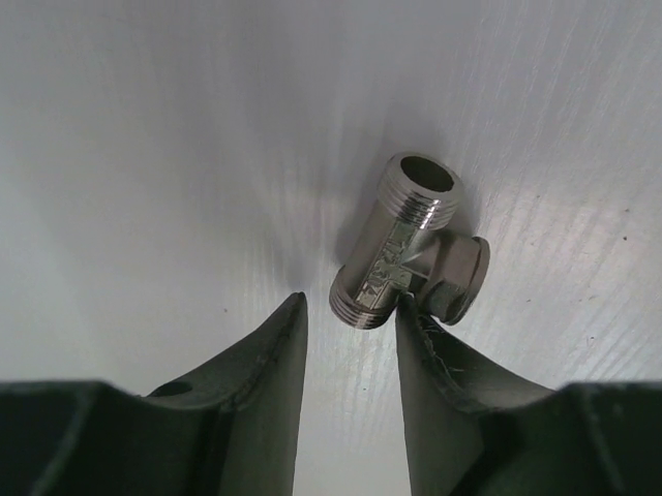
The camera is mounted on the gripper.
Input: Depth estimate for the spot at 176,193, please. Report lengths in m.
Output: About 0.134 m
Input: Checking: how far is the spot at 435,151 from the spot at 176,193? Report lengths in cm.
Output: About 7.6 cm
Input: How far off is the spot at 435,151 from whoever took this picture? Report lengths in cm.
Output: About 11.1 cm
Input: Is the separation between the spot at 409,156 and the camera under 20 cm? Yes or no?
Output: Yes
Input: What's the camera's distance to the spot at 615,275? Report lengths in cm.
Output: About 12.6 cm
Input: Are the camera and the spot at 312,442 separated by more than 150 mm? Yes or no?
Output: Yes
